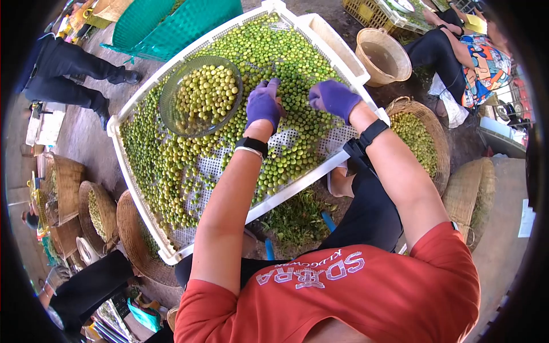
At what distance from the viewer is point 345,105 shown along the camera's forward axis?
0.983 ft

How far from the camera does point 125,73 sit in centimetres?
73.0

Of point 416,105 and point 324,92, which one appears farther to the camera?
point 416,105

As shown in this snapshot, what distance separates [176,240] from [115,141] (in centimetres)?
43.8

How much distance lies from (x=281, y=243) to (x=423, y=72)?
137.6cm

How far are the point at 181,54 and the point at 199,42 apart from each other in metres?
0.075

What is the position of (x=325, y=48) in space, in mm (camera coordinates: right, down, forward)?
(157, -359, 423)

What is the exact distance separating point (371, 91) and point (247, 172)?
2.691 feet

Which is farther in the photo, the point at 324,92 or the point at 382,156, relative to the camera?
the point at 324,92

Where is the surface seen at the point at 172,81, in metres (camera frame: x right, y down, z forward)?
(-0.308, -0.266, 0.427)

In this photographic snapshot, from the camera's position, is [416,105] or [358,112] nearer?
[358,112]

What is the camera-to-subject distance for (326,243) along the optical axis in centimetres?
46.9

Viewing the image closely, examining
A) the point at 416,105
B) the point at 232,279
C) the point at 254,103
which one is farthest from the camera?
the point at 416,105

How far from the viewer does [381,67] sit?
25.60 inches

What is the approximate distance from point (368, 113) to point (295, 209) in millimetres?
552

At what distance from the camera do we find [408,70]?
21.74 inches

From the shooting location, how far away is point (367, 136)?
283 mm

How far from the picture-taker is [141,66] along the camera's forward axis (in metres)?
0.817

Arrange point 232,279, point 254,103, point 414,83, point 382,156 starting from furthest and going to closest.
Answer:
1. point 414,83
2. point 254,103
3. point 382,156
4. point 232,279

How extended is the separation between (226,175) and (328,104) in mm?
244

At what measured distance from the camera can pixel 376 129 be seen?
0.266 metres

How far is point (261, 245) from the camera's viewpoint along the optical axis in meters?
0.789

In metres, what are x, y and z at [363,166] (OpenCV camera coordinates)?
(0.188, -0.004, 0.329)
